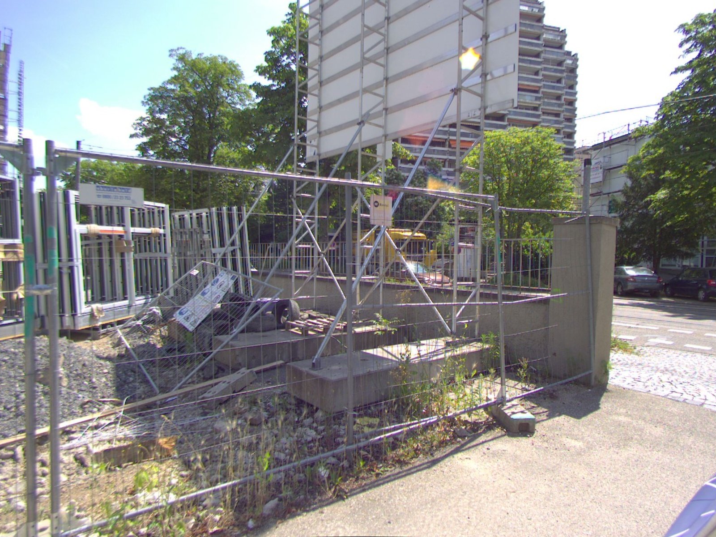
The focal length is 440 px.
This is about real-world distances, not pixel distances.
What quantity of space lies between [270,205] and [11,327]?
6002 cm

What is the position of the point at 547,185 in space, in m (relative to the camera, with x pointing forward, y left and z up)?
(27.23, -11.71, 4.89)

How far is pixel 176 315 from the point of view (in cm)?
687

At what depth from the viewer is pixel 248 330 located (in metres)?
6.56

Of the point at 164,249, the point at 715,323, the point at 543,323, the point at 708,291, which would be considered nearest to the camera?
the point at 543,323

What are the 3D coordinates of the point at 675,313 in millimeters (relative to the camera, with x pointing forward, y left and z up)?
(13676, -9866, -1347)

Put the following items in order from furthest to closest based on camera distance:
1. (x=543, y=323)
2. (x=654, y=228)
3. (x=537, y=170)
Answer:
1. (x=537, y=170)
2. (x=654, y=228)
3. (x=543, y=323)

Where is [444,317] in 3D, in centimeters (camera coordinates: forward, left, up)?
(586, -114, -63)

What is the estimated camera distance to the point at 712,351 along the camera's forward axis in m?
8.71

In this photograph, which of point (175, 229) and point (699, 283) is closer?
point (175, 229)

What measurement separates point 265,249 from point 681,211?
2108cm

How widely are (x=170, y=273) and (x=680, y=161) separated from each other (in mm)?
24278

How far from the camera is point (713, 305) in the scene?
17.1 meters

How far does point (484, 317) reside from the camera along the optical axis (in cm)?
644

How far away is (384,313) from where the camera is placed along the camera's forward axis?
26.5 ft

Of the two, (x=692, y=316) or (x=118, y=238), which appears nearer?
(x=118, y=238)

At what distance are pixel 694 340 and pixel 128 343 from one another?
11.2m

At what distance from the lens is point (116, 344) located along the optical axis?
23.4ft

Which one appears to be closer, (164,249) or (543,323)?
(543,323)

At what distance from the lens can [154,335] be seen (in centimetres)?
738

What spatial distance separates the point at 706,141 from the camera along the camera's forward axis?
2014 centimetres

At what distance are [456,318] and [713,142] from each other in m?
19.3

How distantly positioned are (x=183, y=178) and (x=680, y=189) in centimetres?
2540
